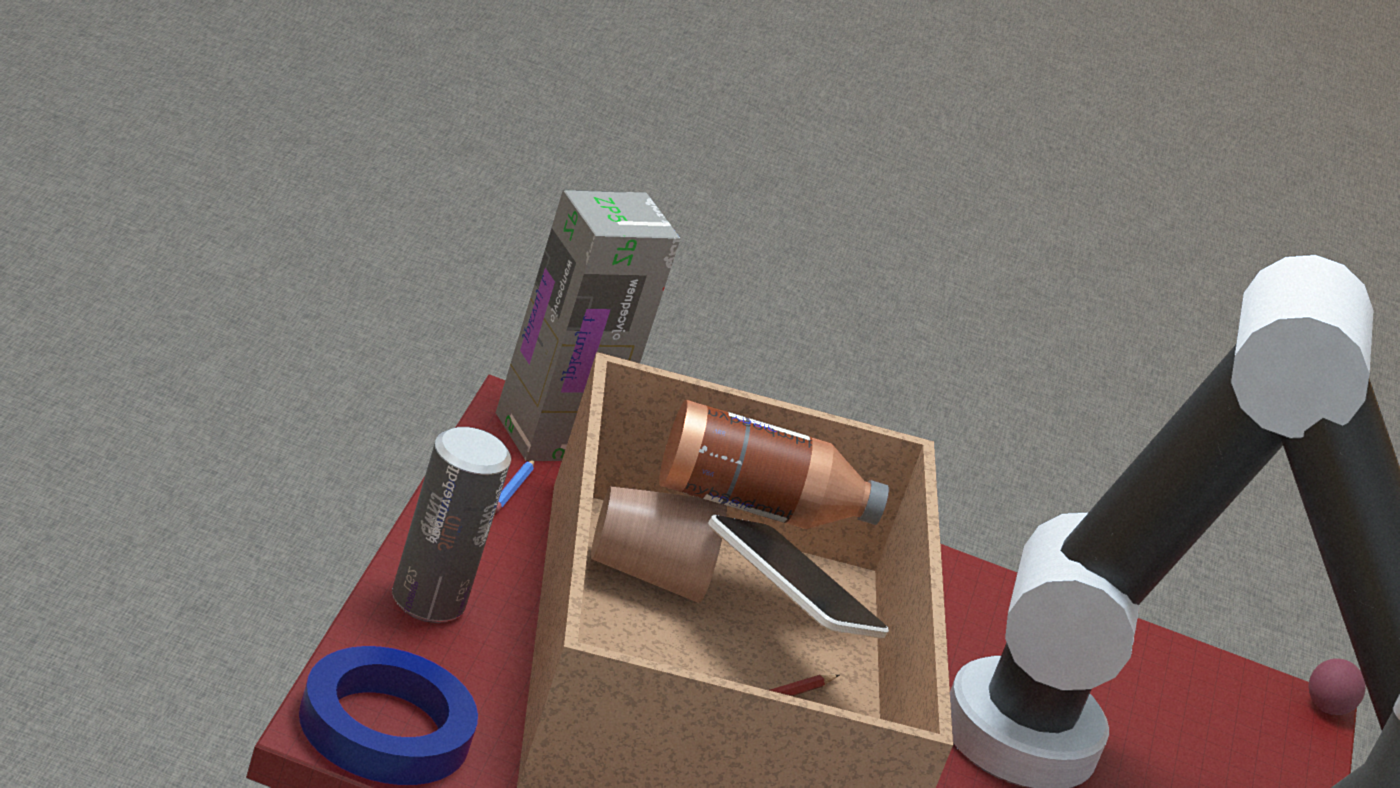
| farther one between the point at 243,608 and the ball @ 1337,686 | The point at 243,608 |
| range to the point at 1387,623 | 7.2 feet |
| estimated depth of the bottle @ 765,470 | 7.8 feet |
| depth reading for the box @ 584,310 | 8.1 feet |
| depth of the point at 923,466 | 8.1 feet |
